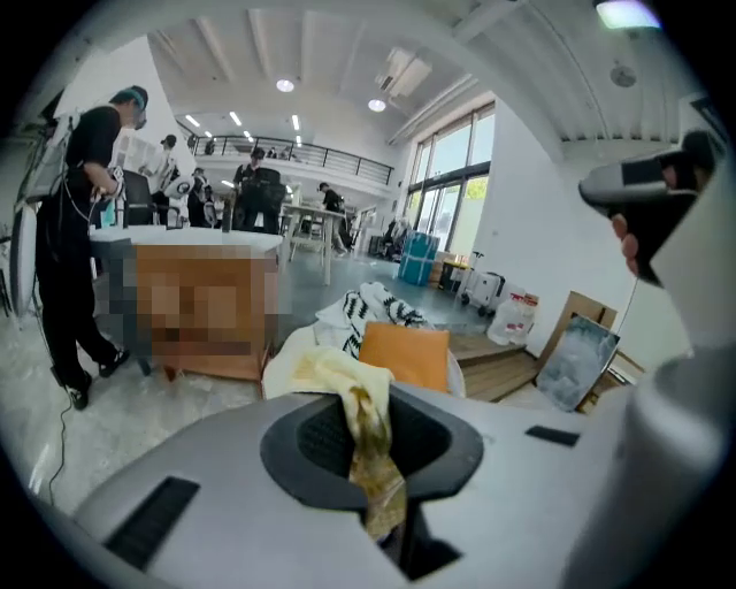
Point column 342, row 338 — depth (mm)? About 814 millimeters from the camera.
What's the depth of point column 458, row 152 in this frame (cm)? Roughly 353.4 centimeters.
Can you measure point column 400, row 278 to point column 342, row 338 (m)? 2.563 meters
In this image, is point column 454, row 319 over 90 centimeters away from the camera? Yes.
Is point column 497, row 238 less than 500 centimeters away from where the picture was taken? Yes.
